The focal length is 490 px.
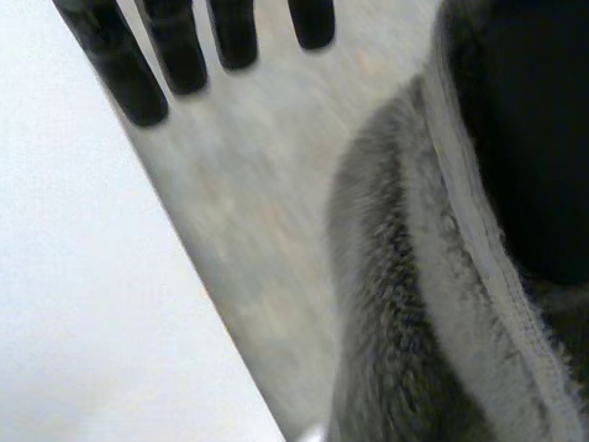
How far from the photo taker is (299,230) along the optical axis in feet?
1.65

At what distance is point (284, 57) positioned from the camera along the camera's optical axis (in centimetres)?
47.1

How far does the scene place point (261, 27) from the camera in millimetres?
469

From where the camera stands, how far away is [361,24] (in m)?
0.46

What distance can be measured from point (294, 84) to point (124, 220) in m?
0.21

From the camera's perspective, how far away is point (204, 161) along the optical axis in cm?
49.9

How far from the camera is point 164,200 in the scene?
511 millimetres

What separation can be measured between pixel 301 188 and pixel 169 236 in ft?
0.47

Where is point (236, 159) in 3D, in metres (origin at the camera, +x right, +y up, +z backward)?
(-0.059, 0.063, -0.495)

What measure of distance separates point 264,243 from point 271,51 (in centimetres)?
19.5

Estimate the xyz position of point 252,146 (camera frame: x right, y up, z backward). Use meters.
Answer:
(-0.042, 0.076, -0.491)

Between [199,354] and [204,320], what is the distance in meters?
0.04

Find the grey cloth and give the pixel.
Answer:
(414, 332)

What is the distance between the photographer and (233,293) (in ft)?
1.72

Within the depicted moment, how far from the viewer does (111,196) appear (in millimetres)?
452
